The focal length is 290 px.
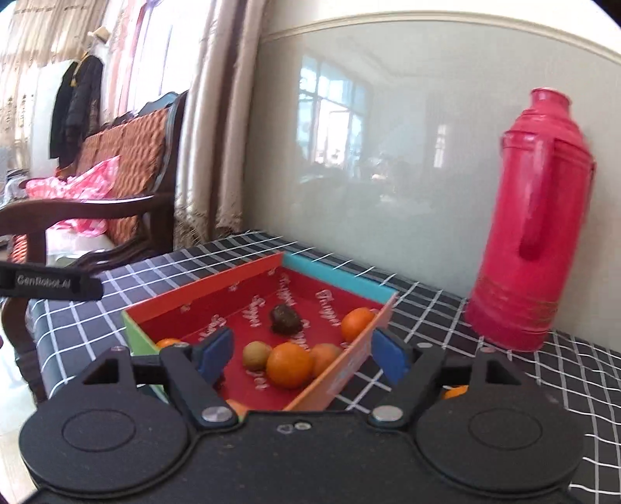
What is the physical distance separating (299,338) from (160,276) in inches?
9.49

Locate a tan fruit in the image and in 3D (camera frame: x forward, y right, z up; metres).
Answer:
[256,355], at (0.242, -0.041, -0.081)

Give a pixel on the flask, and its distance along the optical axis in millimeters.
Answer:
(532,221), 242 millimeters

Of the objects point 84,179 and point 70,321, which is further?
point 84,179

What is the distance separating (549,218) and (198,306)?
41.0 centimetres

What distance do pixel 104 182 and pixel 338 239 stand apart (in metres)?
0.961

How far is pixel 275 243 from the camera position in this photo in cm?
60.5

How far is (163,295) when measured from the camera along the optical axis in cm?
24.4

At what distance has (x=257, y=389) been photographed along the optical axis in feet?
0.746

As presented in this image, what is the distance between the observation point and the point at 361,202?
0.560m

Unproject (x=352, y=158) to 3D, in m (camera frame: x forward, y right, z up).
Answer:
(0.549, 0.099, 0.210)

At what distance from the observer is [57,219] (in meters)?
0.469

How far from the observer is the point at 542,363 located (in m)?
0.265

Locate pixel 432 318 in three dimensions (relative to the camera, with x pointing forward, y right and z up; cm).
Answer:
(37.2, 18.0, -7.8)

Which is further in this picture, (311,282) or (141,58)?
(141,58)

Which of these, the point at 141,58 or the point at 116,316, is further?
the point at 141,58

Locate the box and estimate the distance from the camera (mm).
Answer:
[233, 306], 333 mm

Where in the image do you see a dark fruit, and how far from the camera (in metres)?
(285, 319), 0.301 metres

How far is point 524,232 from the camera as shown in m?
0.253

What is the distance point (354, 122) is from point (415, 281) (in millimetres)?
338

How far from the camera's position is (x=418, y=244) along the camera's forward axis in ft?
1.655
